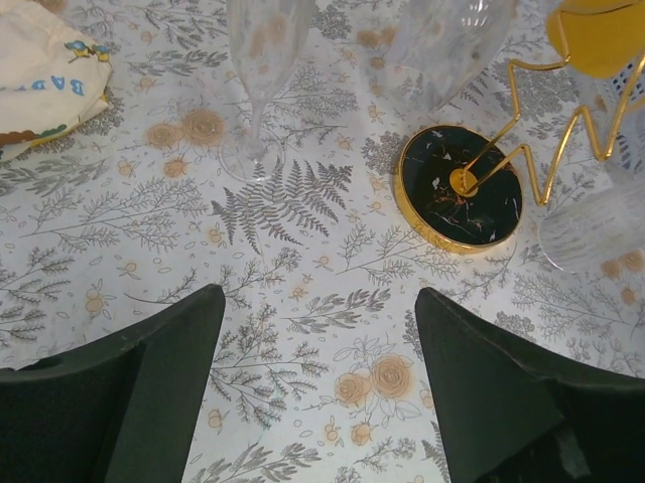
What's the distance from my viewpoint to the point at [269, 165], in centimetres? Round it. Around 41 centimetres.
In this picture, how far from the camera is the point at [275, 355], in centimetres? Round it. Around 35 centimetres.
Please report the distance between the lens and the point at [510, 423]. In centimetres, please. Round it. Around 8 centimetres.
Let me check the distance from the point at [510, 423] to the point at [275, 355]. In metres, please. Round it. Around 0.29 metres.
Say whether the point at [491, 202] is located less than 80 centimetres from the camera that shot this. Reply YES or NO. YES.
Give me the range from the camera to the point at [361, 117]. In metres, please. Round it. Around 0.46 metres.
